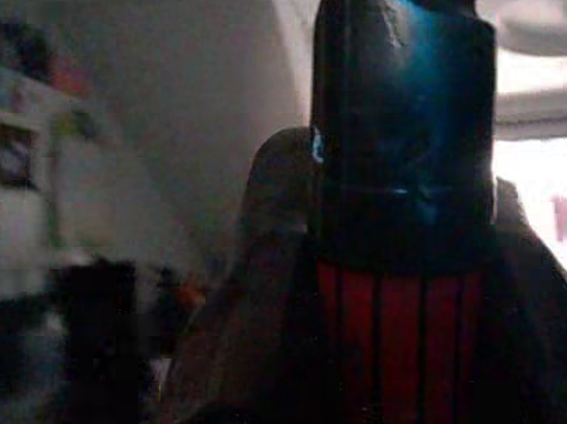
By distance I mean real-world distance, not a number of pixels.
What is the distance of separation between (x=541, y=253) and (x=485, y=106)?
0.71 inches

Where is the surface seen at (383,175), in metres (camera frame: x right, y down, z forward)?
(0.011, -0.004, 0.061)

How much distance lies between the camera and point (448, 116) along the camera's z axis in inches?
2.33

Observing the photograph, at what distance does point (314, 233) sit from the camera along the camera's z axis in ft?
0.221

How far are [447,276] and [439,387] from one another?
0.044 ft

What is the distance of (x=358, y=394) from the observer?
0.219 ft

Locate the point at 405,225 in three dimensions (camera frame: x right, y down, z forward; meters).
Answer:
(0.013, 0.001, 0.061)

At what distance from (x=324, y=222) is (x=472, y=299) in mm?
19

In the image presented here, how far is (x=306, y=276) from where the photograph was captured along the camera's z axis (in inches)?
2.58

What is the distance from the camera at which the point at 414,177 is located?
60mm

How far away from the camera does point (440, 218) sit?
0.061 m

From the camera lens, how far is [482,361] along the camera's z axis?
0.064m

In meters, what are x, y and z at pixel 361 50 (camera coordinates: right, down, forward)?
(0.008, -0.017, 0.060)

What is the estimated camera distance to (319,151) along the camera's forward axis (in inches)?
2.56

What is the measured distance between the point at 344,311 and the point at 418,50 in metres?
0.030

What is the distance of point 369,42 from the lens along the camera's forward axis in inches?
2.34
